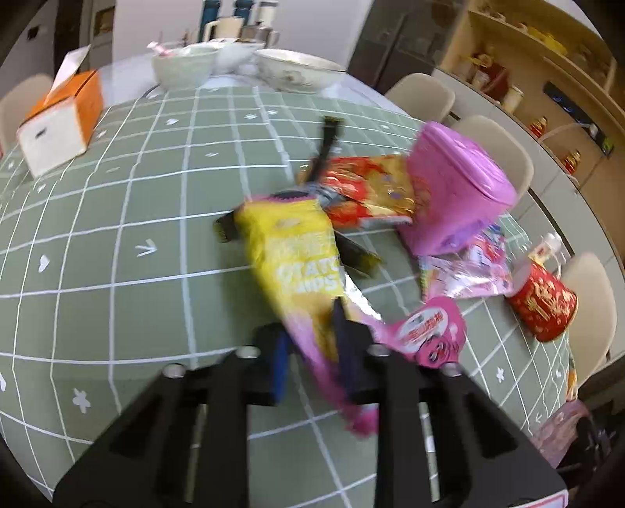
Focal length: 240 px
Query: Find a green checked tablecloth and give the pixel.
Result: (117, 242)
Query: Give the pixel coordinates of a pink foil wrapper.
Result: (465, 270)
Query: How far apart are point (454, 67) and point (470, 220) in real space, point to point? Use metres. Just the number.
Result: 1.402
